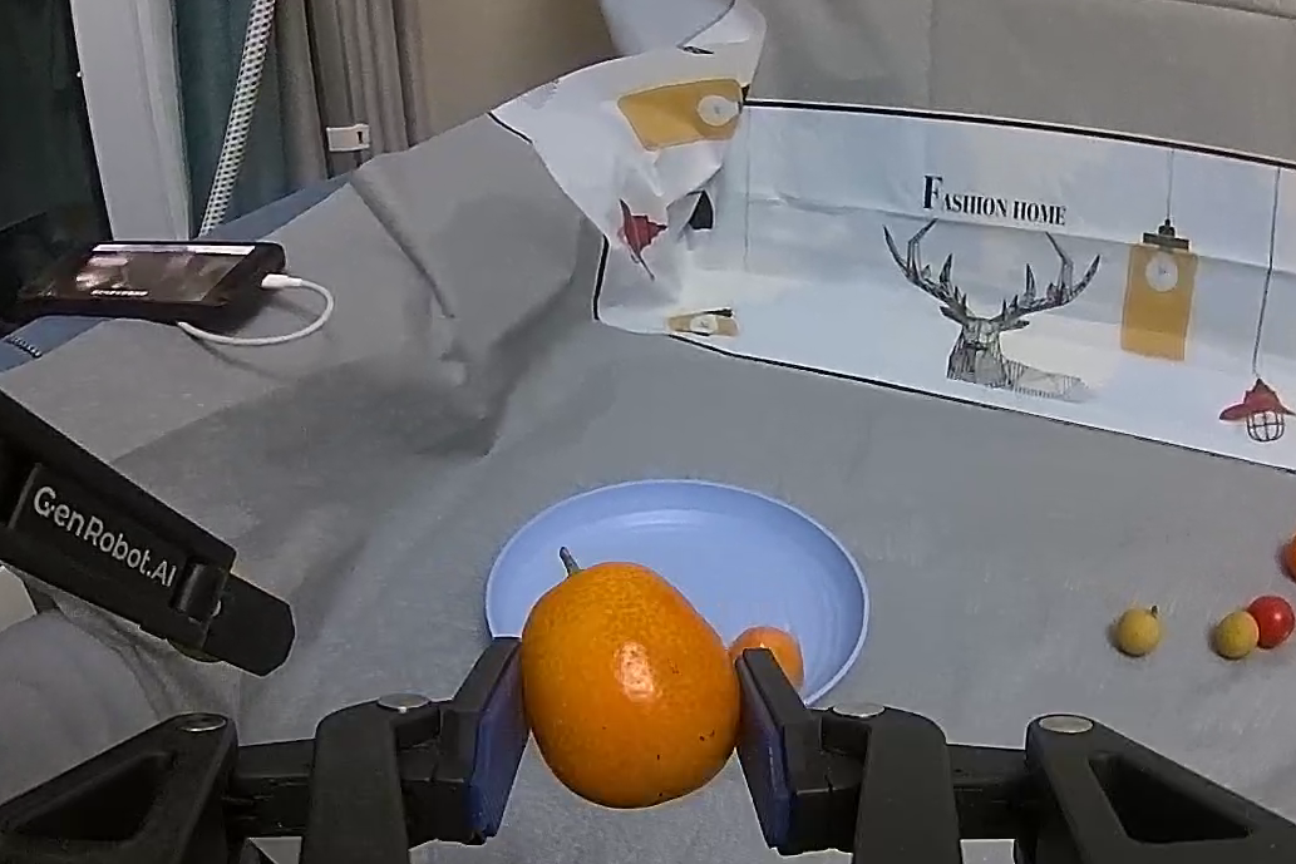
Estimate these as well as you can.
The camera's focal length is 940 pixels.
If both were the same real size, which would look smaller in the photo: the red tomato @ (1272, 613) or the large orange @ (631, 692)?
The red tomato.
Which appears later when sweeping across the photo from left to right, the large orange @ (631, 692) or the red tomato @ (1272, 613)?
The red tomato.
Which would a lidar pulse from the camera bounce back from later: the red tomato @ (1272, 613) or the large orange @ (631, 692)?
The red tomato.
From the camera's view, is the claim 'the large orange @ (631, 692) is not left of the red tomato @ (1272, 613)' mistaken?
Yes.
